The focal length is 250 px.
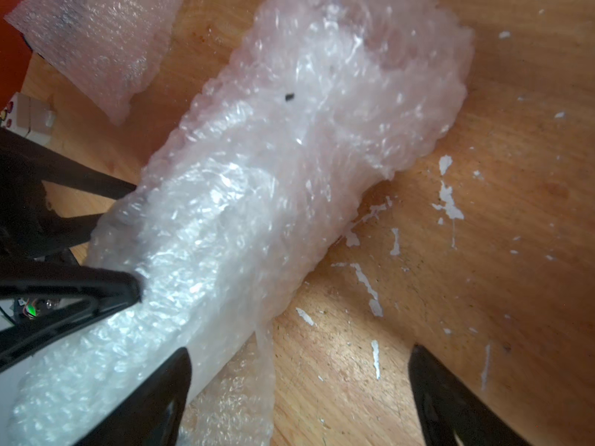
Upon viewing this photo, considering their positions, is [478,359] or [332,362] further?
[332,362]

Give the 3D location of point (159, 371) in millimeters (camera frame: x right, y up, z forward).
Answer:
(-44, -44, 82)

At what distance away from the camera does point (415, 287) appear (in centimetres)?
13.5

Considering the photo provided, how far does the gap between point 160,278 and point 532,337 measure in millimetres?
176

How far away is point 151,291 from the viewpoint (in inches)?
5.06

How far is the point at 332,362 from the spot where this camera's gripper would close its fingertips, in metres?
0.067

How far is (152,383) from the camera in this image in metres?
0.077

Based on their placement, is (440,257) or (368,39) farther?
(440,257)

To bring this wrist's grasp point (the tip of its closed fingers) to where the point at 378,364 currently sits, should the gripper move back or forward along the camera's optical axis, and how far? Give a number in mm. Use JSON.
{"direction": "forward", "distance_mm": 45}

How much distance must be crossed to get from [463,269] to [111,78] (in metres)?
0.393

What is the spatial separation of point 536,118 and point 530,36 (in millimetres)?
40

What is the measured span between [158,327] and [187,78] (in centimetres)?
21.0

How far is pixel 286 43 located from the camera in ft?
0.306

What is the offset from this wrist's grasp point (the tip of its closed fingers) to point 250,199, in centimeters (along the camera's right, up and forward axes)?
(-2.2, 5.8, 0.8)

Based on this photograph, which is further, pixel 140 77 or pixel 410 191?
pixel 140 77

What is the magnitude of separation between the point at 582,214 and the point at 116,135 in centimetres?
38.4

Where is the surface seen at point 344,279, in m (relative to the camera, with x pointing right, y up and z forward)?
(0.029, -0.032, 0.153)

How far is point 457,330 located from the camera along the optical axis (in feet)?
0.409

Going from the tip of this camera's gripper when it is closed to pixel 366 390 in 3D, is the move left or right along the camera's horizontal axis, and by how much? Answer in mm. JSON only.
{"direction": "right", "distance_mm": 37}

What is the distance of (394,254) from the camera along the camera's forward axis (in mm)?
141

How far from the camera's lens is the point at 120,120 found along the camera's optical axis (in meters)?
0.281

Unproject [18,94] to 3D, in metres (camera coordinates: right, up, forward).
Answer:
(-0.381, 0.164, 0.344)

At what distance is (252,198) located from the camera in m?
0.104

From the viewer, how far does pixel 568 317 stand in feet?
0.350

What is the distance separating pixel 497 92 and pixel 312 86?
103 millimetres

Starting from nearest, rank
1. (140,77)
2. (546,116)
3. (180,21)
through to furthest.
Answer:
(546,116) → (180,21) → (140,77)

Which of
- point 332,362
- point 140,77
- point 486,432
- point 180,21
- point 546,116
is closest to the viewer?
point 486,432
